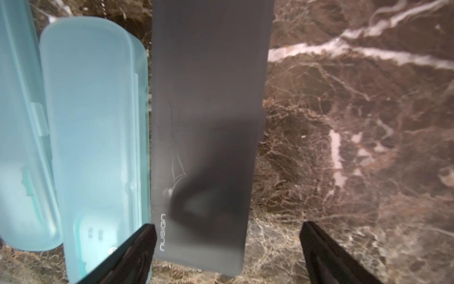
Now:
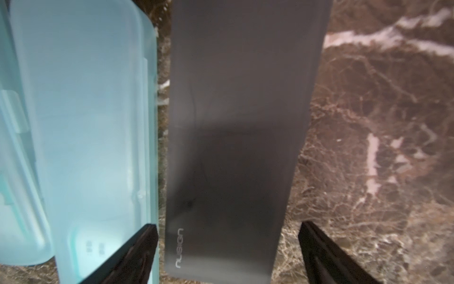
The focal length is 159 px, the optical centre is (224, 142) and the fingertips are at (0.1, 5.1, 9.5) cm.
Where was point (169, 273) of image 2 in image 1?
[158, 260]
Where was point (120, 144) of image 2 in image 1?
[116, 143]
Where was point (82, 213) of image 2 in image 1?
[86, 202]
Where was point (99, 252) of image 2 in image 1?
[98, 238]
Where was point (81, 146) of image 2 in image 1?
[87, 145]
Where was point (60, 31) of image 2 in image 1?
[75, 55]
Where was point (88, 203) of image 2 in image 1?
[90, 194]
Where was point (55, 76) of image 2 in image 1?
[70, 89]
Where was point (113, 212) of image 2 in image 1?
[110, 202]
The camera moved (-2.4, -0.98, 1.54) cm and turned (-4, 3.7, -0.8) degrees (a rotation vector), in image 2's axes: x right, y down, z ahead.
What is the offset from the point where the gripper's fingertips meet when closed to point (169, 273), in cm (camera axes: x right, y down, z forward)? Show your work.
Same point in image 1: (158, 260)
Lens distortion: small
With the camera's turn undone = (158, 260) rotated by (4, -3.7, 0.8) degrees = (148, 246)
Parallax in y = 246 - 273 = -27 px
Pixels from centre = 246 - 142 = 104 px
Depth = (focal length * move down - pixels from centre * move ahead) / parallax = (159 * (-0.98) - 104 * 1.54) / (-27) = (-155.82 - 160.16) / (-27) = -315.98 / (-27) = 11.7 cm
Right of the camera ~ -4.1 cm
Down from the camera ~ 9.0 cm
Offset = (right, down, depth) - fingertips = (-4.1, 9.0, 11.7) - (0.1, 5.1, 9.5) = (-4.2, 3.9, 2.2) cm
Between the fingers? no
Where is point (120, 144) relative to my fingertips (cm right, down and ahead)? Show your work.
Same point in image 1: (116, 143)
Lens distortion: small
With the camera's turn undone = (116, 143) rotated by (4, -3.7, 0.8) degrees = (100, 130)
Parallax in x = 100 - 120 = -20 px
Pixels from centre = 100 - 224 = -124 px
Depth = (focal length * move right - pixels from centre * move ahead) / parallax = (159 * (-2.4) - (-124) * 1.54) / (-20) = (-381.6 - (-190.96)) / (-20) = -190.64 / (-20) = 9.5 cm
Right of the camera = (x - centre x) * depth / focal length = (120 - 224) * 9.5 / 159 = -6.2 cm
Down from the camera = (y - centre y) * depth / focal length = (144 - 142) * 9.5 / 159 = 0.1 cm
Offset = (right, down, depth) - fingertips = (-6.2, 0.1, 9.5) - (0.1, 5.1, 9.5) = (-6.3, -5.0, 0.0) cm
Between the fingers? no
